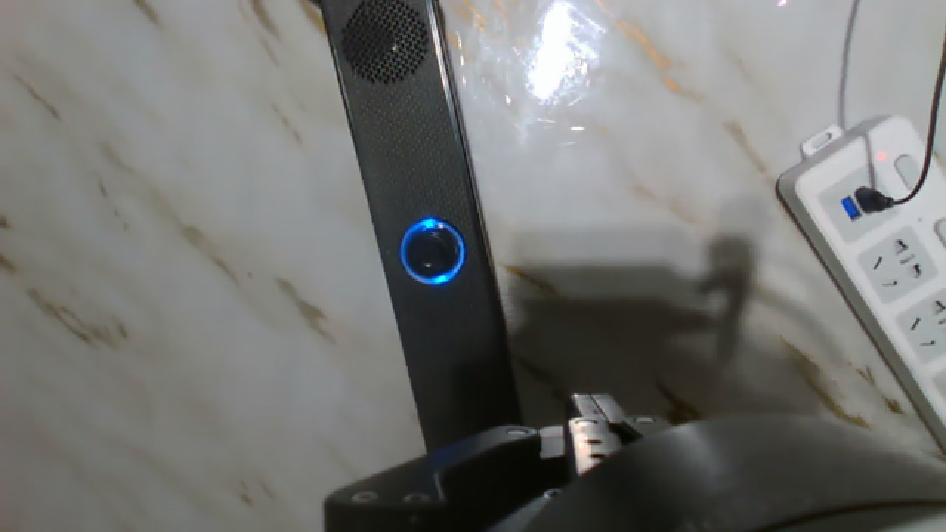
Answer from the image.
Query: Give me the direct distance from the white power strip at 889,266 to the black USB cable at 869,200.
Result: 40 millimetres
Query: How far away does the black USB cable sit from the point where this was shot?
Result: 368 millimetres
